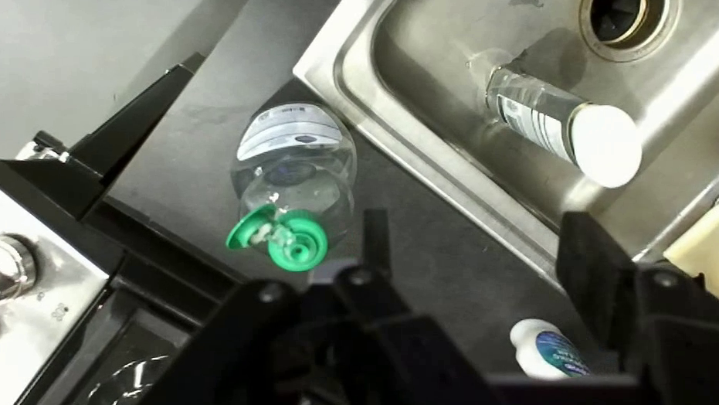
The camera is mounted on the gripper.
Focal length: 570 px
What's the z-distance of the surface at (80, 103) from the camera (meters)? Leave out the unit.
1.345
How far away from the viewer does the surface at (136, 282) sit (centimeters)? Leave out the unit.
45.0
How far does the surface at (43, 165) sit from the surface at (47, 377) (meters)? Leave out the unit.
0.184
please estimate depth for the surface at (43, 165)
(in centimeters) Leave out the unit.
51.5
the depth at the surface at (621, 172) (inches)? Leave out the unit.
17.5
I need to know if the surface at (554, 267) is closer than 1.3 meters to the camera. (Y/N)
Y.
